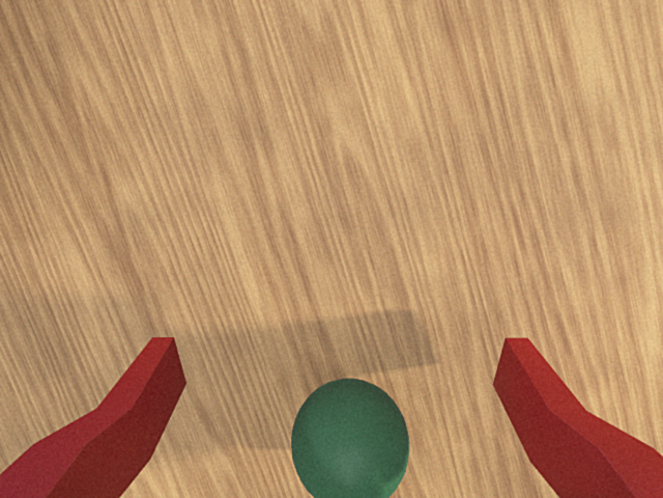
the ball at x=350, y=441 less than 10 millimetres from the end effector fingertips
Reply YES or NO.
NO
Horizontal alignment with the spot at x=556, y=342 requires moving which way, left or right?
Right
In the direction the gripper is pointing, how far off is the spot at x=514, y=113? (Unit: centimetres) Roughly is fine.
4 centimetres
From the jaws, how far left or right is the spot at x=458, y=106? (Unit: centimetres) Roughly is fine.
4 centimetres right
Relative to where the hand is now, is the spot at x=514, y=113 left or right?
Right
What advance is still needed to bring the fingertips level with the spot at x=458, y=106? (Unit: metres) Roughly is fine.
0.04 metres
